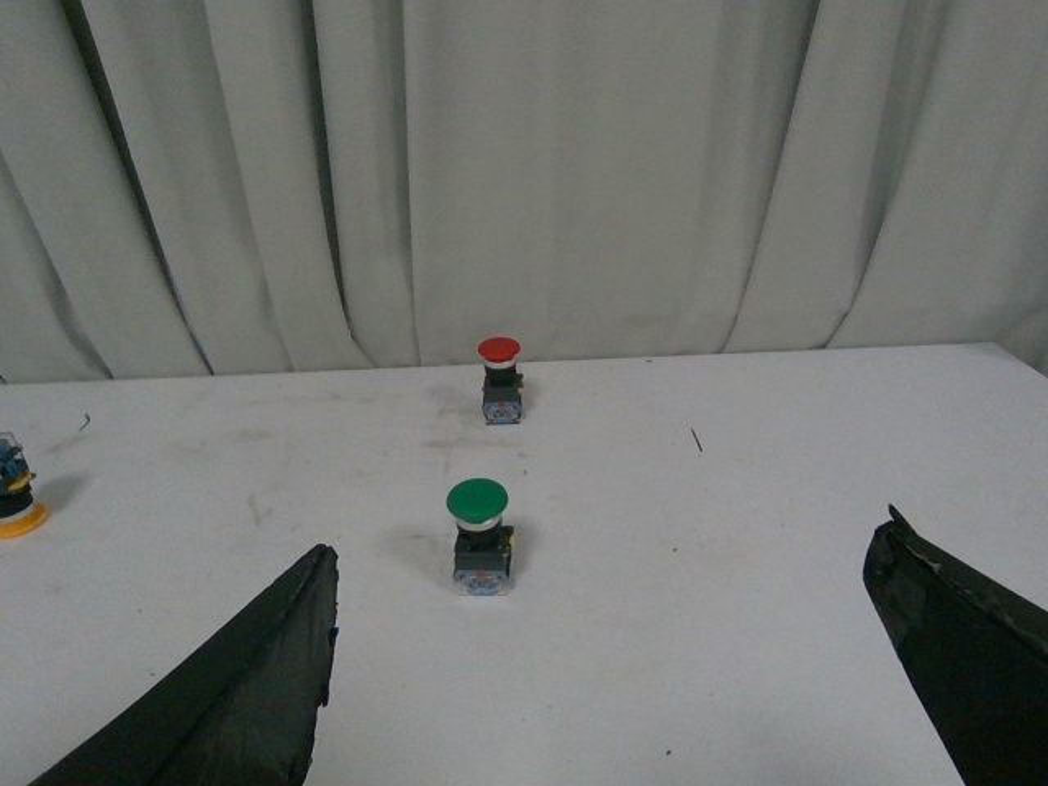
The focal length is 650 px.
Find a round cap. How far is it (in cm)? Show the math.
Position in the image: (478, 500)
Edge pixels: (447, 501), (506, 501)
Apparent span = 506 − 447 = 59 px
Real span ≈ 3.6 cm
Depth = focal length × real span / apparent span = 650 × 3.6 / 59 = 39.7 cm
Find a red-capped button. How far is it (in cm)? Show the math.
Position in the image: (496, 351)
Edge pixels: (478, 350), (519, 350)
Apparent span = 519 − 478 = 41 px
Real span ≈ 3.7 cm
Depth = focal length × real span / apparent span = 650 × 3.7 / 41 = 58.7 cm
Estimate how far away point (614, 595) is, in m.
0.429
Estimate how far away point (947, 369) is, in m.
0.675
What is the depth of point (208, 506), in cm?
51.8
